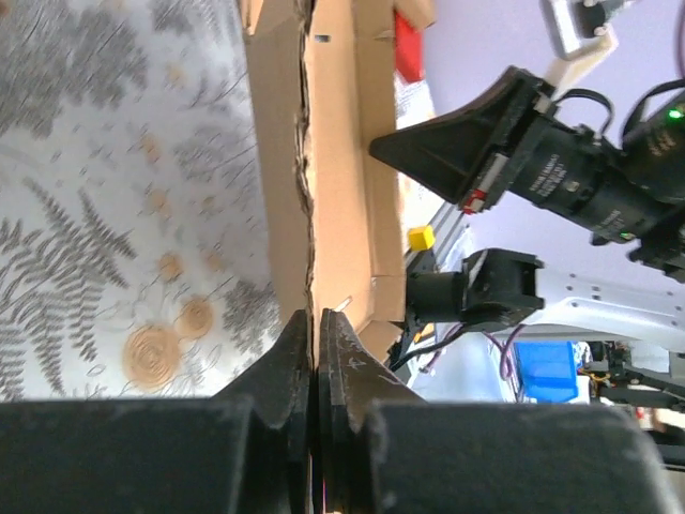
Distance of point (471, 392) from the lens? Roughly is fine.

Roughly 76 centimetres from the viewpoint.

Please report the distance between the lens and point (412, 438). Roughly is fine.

Maybe 3 centimetres.

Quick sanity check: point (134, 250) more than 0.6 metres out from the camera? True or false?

False

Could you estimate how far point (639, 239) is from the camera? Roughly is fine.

Looks like 35 centimetres.

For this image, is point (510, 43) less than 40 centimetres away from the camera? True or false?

False

